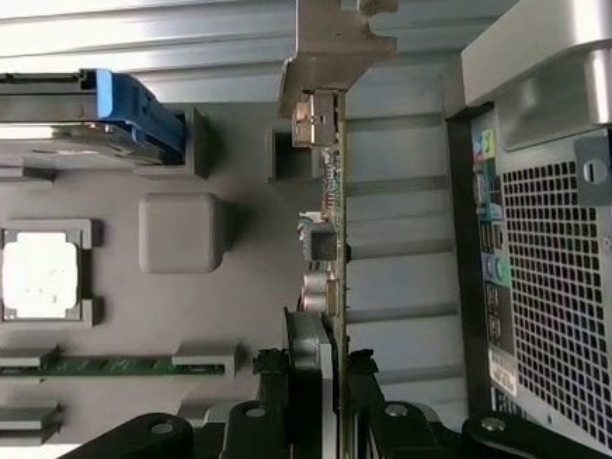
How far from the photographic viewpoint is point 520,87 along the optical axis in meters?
0.25

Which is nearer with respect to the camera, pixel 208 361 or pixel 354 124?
pixel 208 361

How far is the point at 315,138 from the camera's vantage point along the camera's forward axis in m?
0.16

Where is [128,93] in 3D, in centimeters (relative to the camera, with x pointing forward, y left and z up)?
(18.6, 6.1, 4.7)

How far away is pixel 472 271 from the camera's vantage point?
0.33 meters

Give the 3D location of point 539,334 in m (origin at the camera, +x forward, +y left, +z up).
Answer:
(0.267, -0.111, -0.050)

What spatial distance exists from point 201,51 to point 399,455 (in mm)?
300

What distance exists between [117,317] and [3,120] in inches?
7.02

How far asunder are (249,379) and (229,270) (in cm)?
6.8

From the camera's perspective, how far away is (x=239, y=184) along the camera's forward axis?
0.34 meters

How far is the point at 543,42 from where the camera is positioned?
20.1 centimetres

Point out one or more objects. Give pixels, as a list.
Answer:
- gpu [333, 211]

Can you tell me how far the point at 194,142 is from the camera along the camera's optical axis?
11.76 inches

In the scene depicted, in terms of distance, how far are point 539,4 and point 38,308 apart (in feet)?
0.99

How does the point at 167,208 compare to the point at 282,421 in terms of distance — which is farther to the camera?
the point at 167,208

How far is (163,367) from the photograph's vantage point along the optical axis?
1.060 ft

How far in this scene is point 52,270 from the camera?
1.050 feet

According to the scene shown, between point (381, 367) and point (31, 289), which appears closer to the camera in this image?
point (31, 289)
